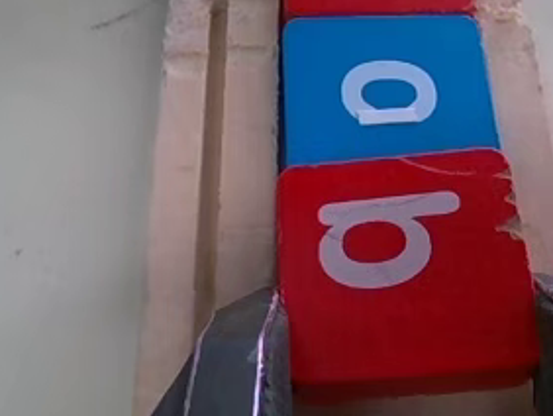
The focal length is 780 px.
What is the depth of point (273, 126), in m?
0.12
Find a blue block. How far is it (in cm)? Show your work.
Position in the image: (379, 87)
Edges: (283, 93), (487, 77)
Size in pixels = sqrt((487 - 283)**2 + (93 - 77)**2) = 205 px
Real size ~ 2.9 cm
Depth = focal length * real size / size in pixels = 780 * 2.9 / 205 = 11.0 cm
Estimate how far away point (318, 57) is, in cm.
11.3
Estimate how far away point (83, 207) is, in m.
0.12
